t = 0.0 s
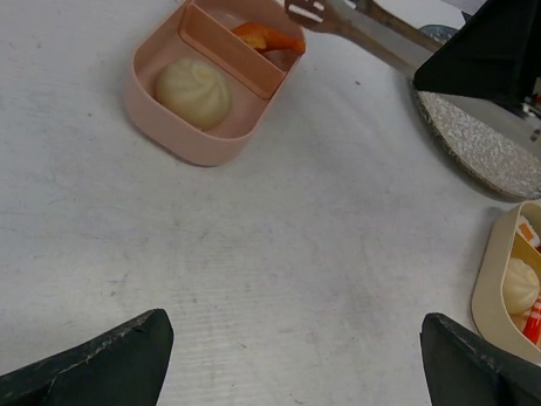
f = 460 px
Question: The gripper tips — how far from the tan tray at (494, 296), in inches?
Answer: 13.3 inches.

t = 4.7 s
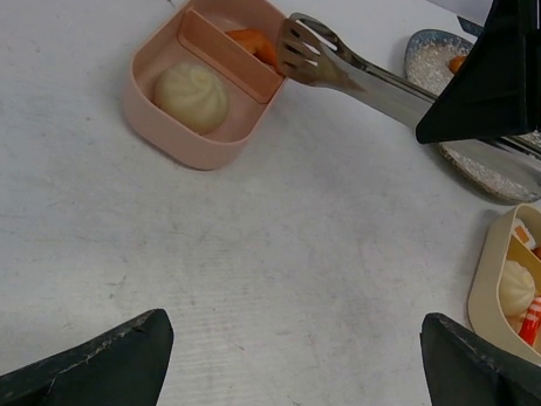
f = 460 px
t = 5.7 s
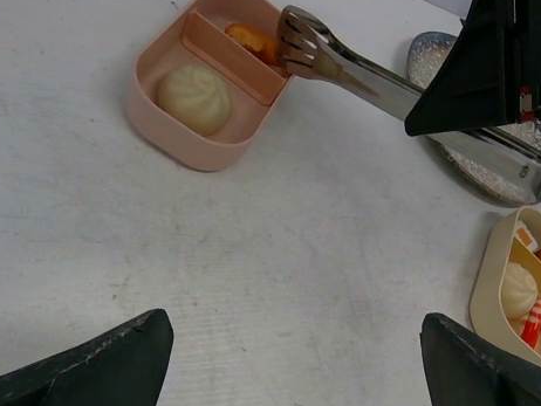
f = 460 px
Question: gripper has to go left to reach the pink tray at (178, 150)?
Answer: Yes.

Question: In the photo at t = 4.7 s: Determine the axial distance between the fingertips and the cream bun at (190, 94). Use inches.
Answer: 9.6 inches.

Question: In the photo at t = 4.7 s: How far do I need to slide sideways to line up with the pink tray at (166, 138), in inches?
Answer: Left: 4.1 inches.

